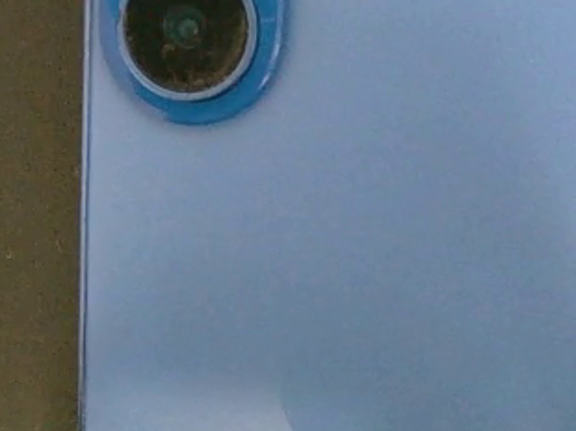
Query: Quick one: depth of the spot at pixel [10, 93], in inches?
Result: ~4.0 inches
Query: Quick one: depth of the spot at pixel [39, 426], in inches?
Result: ~4.3 inches
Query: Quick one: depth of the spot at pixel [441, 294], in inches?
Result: ~3.4 inches
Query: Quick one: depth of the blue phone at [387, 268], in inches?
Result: ~3.4 inches
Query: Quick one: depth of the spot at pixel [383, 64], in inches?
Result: ~3.2 inches
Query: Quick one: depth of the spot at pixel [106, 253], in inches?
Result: ~3.6 inches
